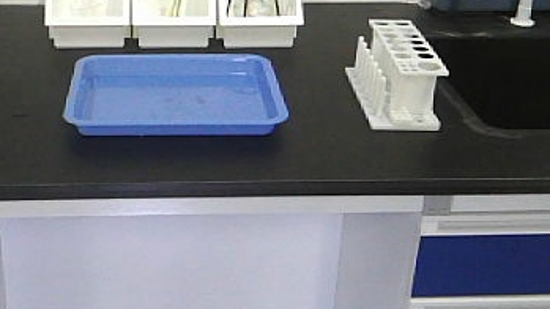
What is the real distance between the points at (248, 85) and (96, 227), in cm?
41.9
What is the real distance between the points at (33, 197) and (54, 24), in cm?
47.0
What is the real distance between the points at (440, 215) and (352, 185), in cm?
15.6
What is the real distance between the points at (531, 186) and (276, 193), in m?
0.345
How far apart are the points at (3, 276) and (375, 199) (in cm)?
78.0
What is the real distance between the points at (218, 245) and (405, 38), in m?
0.539
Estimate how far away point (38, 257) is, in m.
1.508
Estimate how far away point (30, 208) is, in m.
1.057
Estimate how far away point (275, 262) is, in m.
1.529
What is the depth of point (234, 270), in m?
1.534
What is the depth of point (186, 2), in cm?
156.4
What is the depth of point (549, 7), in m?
1.596
